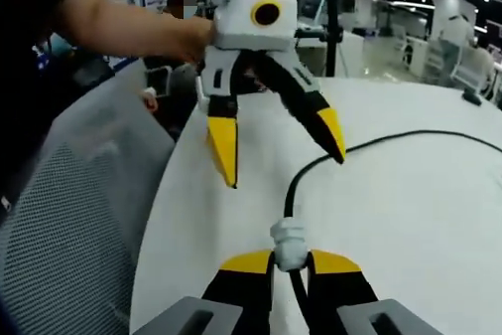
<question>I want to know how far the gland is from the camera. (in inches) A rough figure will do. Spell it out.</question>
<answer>Four inches</answer>
